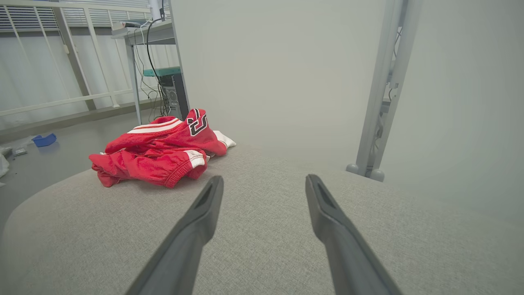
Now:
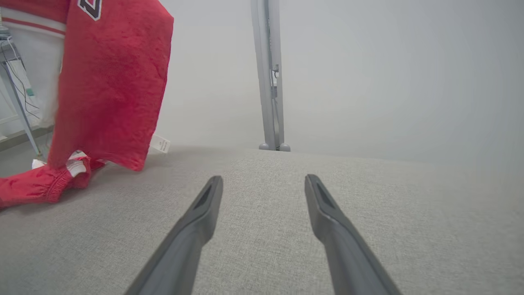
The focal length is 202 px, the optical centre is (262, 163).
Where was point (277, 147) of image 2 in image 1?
[368, 172]
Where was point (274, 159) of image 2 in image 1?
[396, 196]
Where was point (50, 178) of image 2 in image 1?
[174, 164]
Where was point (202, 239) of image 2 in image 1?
on the gripper
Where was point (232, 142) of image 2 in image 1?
[317, 153]
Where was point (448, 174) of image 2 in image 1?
out of view
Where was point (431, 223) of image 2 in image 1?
out of view
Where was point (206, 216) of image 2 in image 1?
on the gripper
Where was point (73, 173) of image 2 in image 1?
[193, 164]
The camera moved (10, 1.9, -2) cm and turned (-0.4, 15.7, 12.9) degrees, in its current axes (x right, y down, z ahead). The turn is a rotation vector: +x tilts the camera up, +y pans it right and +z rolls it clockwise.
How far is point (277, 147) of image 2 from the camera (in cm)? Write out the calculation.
In image 1: (368, 172)
Lens distortion: small
With the camera's turn undone = (368, 172) rotated by (0.4, -15.7, -12.9) degrees = (305, 154)
Shift in x = 305 - 277 = 28 px
Pixels from centre = 305 - 262 = 43 px
Depth = (focal length * move right - pixels from centre * move ahead) / shift = (202 * 10 - 43 * (-2)) / 28 = (2020 - (-86)) / 28 = 2106 / 28 = 75.2 cm
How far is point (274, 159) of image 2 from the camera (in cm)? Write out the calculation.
In image 1: (396, 196)
Lens distortion: small
With the camera's turn undone = (396, 196) rotated by (0.4, -15.7, -12.9) degrees = (331, 169)
Shift in x = 331 - 274 = 57 px
Pixels from centre = 331 - 262 = 69 px
Depth = (focal length * move right - pixels from centre * move ahead) / shift = (202 * 10 - 69 * (-2)) / 57 = (2020 - (-138)) / 57 = 2158 / 57 = 37.9 cm
